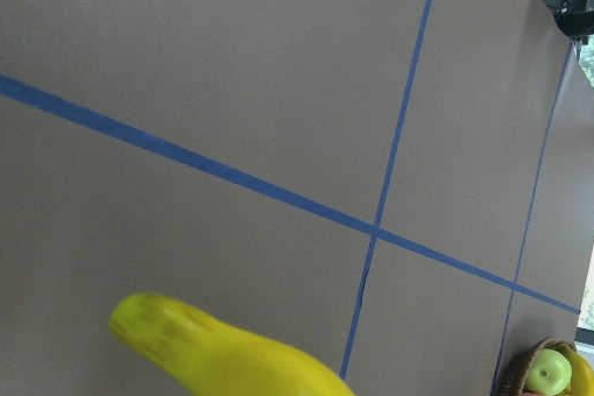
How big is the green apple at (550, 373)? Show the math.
True size ≈ 7.2 cm
Opposite edges: (540, 394), (560, 353)
Size in pixels = √((560 − 540)² + (394 − 353)²) = 46 px
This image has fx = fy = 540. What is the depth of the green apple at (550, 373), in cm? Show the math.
Depth = focal length × true size ÷ size in pixels = 540 × 7.2 ÷ 46 = 84.5 cm
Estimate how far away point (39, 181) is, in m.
0.294
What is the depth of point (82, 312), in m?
0.322
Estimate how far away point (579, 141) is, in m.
0.955
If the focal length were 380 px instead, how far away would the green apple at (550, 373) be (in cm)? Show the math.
Depth = focal length × true size ÷ size in pixels = 380 × 7.2 ÷ 46 = 59.5 cm
